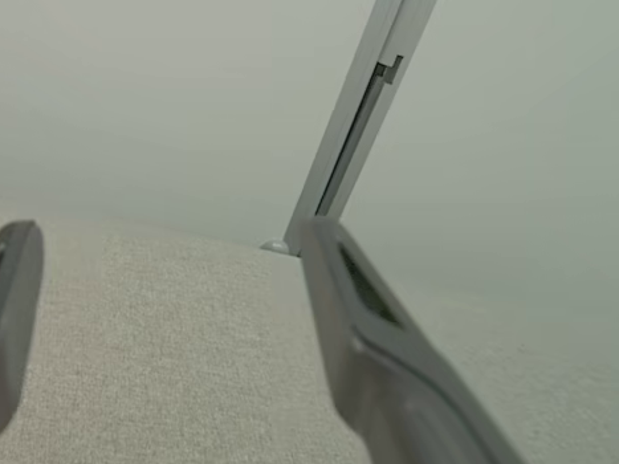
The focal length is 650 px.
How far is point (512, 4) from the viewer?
0.77 metres

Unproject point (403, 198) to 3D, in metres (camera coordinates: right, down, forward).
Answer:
(0.115, -0.044, 0.857)

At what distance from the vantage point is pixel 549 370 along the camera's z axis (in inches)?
19.30

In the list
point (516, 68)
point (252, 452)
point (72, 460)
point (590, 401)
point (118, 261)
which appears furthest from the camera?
point (516, 68)

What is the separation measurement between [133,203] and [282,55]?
24.5 cm

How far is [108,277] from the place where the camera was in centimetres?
39.1

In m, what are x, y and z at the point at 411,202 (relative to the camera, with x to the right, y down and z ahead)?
(0.125, -0.039, 0.862)

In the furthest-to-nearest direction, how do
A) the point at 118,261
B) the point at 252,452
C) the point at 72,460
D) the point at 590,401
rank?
the point at 590,401, the point at 118,261, the point at 252,452, the point at 72,460

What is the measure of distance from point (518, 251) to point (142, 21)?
58.3cm

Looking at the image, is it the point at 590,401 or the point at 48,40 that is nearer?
the point at 590,401

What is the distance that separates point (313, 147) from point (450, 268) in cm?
27.4

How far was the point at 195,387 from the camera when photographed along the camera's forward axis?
0.33 m

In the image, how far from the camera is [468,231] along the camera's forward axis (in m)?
0.90

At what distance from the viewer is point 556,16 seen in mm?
784

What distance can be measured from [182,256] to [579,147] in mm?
610

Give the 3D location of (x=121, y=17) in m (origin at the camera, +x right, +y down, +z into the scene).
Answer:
(-0.195, -0.225, 0.646)

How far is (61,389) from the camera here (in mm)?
291

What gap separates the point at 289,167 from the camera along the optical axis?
2.574 feet

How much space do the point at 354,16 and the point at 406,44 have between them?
0.249 feet

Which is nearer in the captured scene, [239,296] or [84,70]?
[239,296]

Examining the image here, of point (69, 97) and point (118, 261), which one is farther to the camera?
point (69, 97)

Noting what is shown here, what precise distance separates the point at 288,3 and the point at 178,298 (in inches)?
16.25

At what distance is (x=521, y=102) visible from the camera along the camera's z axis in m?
0.83
